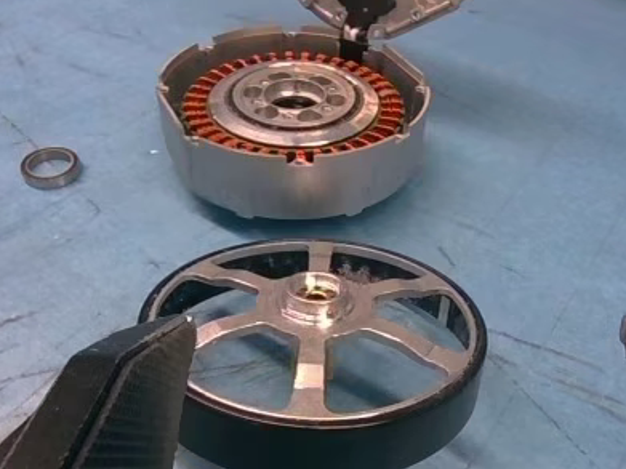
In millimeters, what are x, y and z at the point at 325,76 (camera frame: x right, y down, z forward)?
(5, -59, 239)

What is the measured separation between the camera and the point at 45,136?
24.7 cm

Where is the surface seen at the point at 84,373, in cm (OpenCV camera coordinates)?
(-2.7, 1.7, 7.5)

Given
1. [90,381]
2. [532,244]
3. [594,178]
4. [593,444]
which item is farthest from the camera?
[594,178]

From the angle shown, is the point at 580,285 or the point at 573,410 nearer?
the point at 573,410

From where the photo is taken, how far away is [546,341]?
0.597 ft

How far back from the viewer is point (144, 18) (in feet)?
1.069

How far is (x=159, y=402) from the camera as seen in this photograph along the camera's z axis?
0.087 m

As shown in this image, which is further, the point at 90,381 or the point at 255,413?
the point at 255,413

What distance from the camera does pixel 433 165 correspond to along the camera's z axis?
0.246m

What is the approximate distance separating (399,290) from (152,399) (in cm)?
9.5

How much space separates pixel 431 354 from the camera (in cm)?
14.5

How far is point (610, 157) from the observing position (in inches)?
10.20

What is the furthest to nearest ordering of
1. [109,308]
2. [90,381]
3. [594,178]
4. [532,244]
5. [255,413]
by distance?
1. [594,178]
2. [532,244]
3. [109,308]
4. [255,413]
5. [90,381]

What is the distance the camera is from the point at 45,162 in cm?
23.4

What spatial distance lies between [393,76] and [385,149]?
0.055 meters

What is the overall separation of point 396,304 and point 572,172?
0.115m

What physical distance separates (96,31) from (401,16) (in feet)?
0.499

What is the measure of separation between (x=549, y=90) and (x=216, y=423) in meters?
0.238

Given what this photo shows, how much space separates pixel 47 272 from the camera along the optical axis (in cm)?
19.5

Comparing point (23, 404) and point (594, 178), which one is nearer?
point (23, 404)

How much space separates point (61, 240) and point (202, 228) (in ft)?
0.146

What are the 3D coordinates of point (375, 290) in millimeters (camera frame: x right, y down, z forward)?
(17, 15, 168)
